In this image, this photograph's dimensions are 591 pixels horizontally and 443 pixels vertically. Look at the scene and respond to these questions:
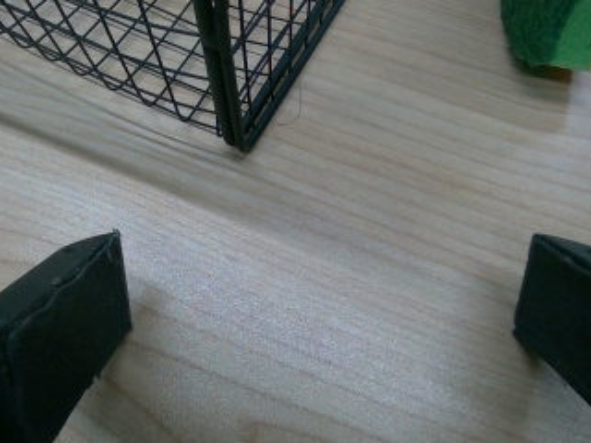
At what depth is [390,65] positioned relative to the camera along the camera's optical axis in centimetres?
13.5

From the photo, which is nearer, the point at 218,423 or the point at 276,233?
the point at 218,423

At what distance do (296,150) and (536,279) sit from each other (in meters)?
0.069

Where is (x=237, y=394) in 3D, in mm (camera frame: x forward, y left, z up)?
(89, 13, -38)

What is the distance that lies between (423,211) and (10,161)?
0.120m

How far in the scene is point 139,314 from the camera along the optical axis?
0.316 ft

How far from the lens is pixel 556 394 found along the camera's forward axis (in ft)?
0.295

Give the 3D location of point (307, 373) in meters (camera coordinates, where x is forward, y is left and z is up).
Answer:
(0.091, -0.003, -0.034)

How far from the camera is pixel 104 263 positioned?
0.237 ft

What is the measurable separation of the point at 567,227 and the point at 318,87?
0.082 metres

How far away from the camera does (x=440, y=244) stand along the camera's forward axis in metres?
0.106

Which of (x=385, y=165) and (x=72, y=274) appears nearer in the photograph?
(x=72, y=274)

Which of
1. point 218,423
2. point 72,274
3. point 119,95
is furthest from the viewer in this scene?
point 119,95

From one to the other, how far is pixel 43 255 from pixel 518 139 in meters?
0.138

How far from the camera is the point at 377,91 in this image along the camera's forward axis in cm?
12.9

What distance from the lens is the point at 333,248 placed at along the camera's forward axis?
0.343 ft

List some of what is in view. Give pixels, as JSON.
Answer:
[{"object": "black wire basket", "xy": [228, 74]}]

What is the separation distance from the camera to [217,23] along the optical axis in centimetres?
7.6
